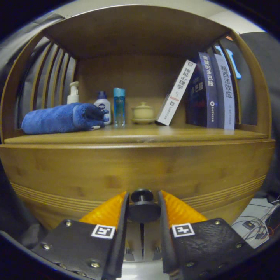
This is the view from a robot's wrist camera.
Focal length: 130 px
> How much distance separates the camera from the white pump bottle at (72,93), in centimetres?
36.8 centimeters
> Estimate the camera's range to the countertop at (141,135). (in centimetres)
15.4 centimeters
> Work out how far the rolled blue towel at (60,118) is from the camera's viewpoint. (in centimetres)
19.2 centimeters
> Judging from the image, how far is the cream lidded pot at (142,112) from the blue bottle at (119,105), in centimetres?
8.3 centimeters
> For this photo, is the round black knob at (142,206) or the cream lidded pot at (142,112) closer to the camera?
the round black knob
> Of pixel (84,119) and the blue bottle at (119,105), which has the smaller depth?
pixel (84,119)
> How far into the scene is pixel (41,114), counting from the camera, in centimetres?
19.1 centimeters
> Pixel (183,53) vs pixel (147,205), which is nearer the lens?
pixel (147,205)
